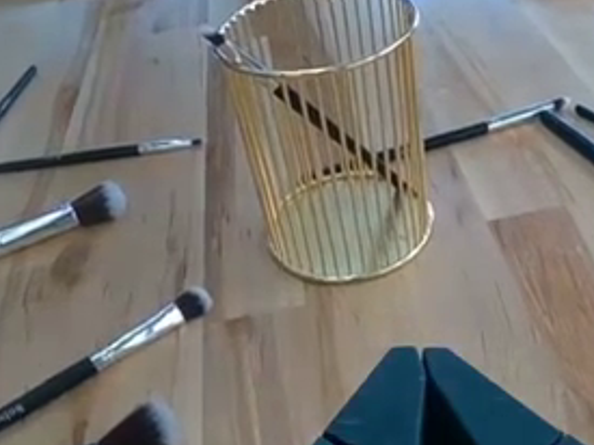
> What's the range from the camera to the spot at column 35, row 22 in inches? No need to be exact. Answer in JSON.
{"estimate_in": 25}
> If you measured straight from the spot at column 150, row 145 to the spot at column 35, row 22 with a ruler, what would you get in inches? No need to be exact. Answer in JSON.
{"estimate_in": 11}
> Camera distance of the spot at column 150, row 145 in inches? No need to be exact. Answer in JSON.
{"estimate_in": 17}
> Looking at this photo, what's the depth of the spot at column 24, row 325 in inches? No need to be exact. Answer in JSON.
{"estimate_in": 13}
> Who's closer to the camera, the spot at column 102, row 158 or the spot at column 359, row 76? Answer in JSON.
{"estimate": "spot at column 359, row 76"}
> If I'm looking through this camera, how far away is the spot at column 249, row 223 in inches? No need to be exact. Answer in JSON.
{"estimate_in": 14}
